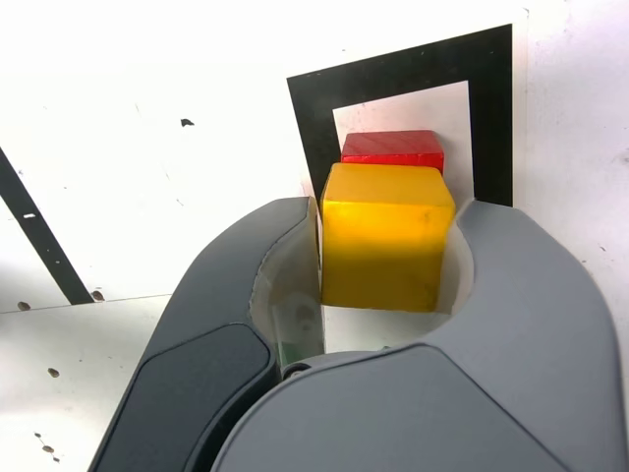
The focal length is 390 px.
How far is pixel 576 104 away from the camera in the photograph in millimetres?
167

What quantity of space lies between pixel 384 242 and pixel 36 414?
1.257 feet

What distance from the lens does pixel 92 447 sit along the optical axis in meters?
0.35

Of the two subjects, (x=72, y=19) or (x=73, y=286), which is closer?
(x=72, y=19)

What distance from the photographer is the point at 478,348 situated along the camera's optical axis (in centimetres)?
6.3

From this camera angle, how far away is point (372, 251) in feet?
0.38

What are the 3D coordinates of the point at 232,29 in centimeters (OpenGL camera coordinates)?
(-3.6, 9.4, -17.2)

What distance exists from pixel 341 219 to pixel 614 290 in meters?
0.18

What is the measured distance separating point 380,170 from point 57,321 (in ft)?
0.88

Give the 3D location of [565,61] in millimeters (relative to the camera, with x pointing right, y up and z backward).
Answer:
(107, 74, -160)

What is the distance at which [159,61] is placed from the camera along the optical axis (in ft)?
0.60

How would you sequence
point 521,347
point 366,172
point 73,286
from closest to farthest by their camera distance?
point 521,347 < point 366,172 < point 73,286

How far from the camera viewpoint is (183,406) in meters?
0.06

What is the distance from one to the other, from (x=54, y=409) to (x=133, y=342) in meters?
0.13

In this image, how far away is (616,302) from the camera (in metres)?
0.21

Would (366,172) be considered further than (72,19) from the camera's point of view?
No

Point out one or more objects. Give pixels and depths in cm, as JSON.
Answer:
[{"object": "red cube", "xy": [392, 149], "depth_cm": 15.4}, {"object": "yellow cube", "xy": [385, 237], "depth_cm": 11.3}]

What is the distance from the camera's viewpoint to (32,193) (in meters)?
0.23
